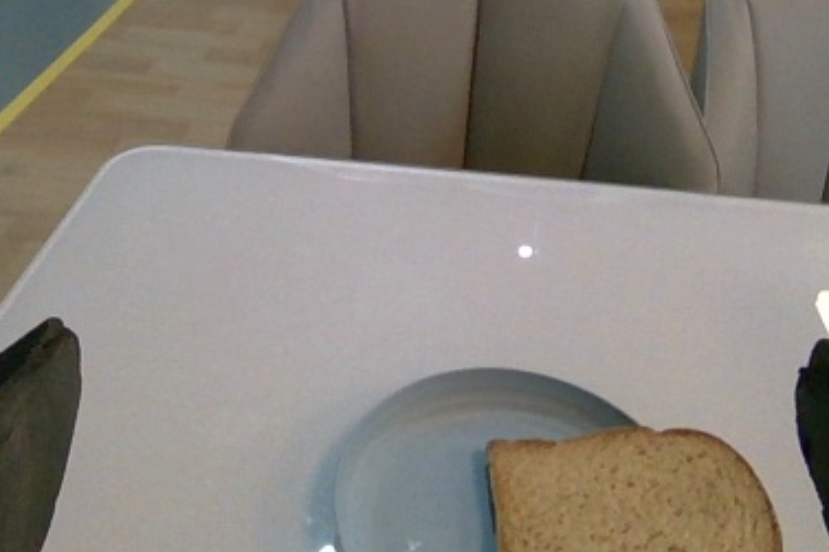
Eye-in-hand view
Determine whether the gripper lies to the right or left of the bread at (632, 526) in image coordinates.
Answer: Left
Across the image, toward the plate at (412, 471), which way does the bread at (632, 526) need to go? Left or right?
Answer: Left
